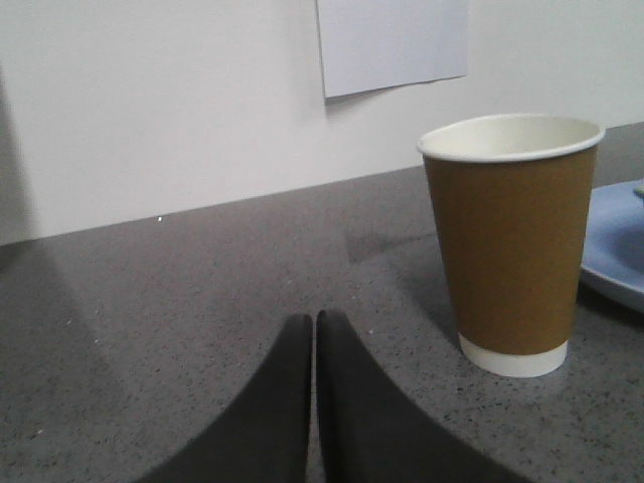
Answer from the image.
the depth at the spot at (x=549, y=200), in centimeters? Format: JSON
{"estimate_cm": 22.2}
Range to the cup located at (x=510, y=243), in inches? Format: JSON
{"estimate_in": 9.2}
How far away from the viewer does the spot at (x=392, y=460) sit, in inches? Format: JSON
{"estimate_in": 2.4}
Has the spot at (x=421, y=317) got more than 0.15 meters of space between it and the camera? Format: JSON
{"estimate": true}
